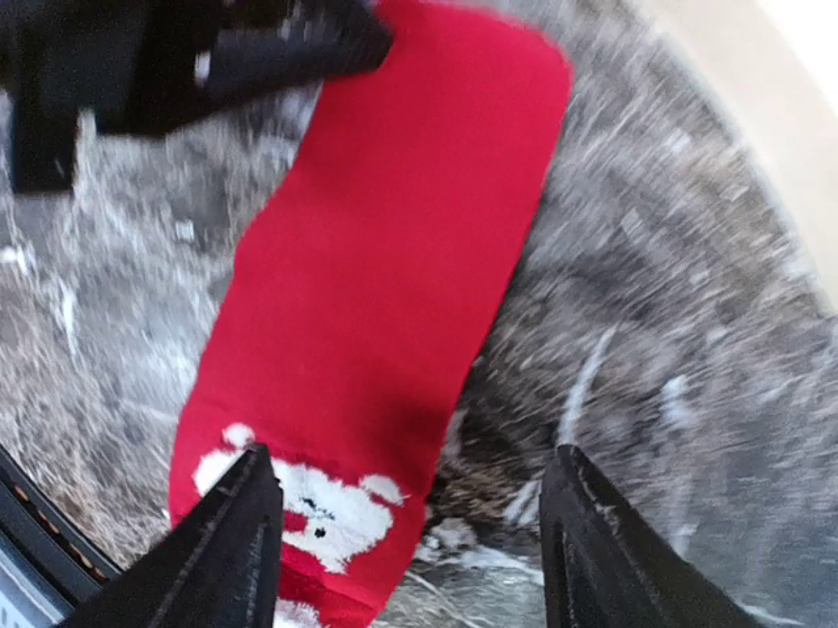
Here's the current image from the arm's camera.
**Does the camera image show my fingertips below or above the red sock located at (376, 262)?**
below

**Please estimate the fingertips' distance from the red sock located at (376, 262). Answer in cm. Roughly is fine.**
7

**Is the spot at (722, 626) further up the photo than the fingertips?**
no

